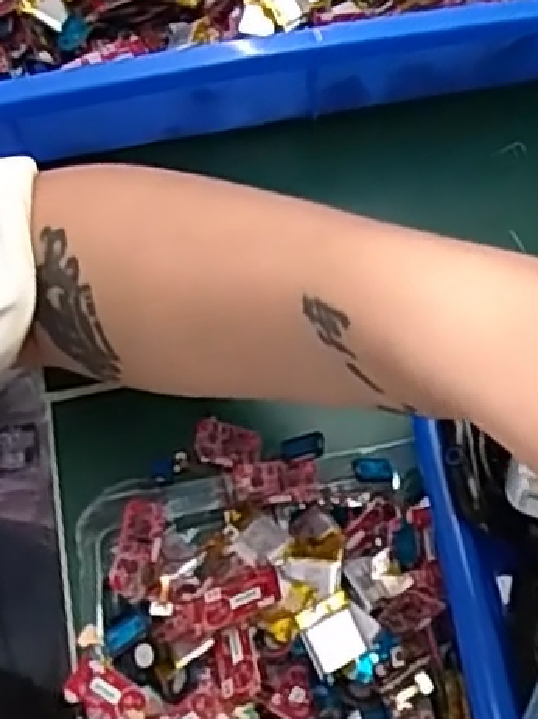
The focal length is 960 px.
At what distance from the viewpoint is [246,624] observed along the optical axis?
317 mm

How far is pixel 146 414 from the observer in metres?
0.378

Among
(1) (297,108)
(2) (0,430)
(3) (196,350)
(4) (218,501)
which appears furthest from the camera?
(2) (0,430)

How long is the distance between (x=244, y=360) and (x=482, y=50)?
0.205m

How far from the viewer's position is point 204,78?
376 mm

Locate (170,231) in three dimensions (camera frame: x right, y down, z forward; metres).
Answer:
(-0.027, -0.036, 0.268)

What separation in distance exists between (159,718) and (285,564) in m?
0.059

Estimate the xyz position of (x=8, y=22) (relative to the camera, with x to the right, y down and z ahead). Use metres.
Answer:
(-0.119, -0.154, 0.433)

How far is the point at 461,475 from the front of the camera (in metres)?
0.311

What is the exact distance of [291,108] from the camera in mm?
414

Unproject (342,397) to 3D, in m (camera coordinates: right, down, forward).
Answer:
(0.019, 0.009, 0.246)

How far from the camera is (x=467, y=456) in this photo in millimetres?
313

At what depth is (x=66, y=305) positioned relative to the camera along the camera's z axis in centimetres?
29.5

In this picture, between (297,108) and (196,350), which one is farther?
(297,108)

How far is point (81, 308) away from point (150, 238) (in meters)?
0.034

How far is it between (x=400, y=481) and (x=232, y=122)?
173 millimetres

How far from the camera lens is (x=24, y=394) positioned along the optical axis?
38.07 inches

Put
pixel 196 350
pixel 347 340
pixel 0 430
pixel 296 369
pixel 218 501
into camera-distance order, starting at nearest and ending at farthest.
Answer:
1. pixel 347 340
2. pixel 296 369
3. pixel 196 350
4. pixel 218 501
5. pixel 0 430

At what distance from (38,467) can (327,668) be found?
63.8cm

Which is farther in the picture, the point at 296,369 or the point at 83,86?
the point at 83,86

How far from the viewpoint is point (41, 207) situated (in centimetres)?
30.8

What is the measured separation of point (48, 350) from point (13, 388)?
0.659 m

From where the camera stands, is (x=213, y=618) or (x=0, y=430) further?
(x=0, y=430)
